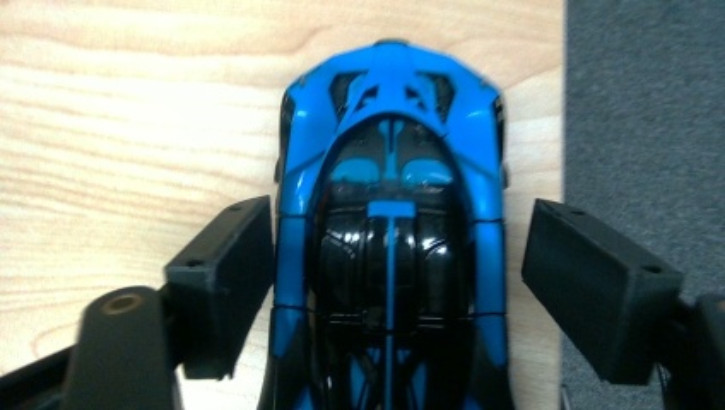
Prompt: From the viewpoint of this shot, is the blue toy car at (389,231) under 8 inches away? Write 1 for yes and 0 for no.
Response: 1

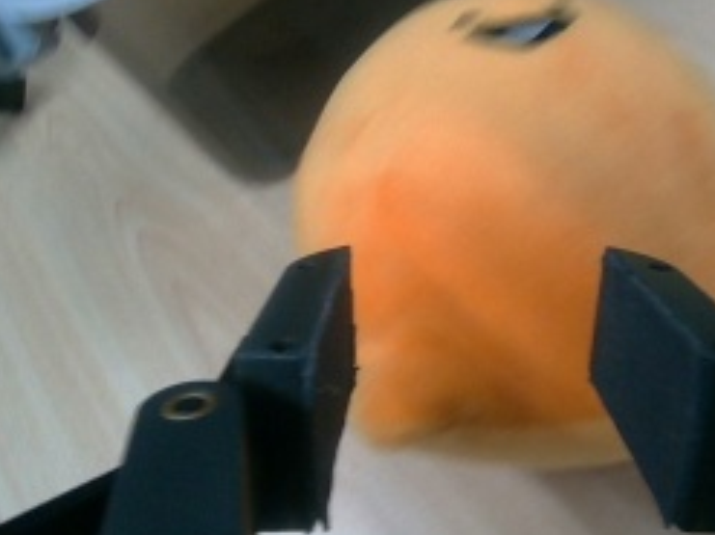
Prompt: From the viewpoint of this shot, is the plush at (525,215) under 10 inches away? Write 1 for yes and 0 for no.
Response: 1

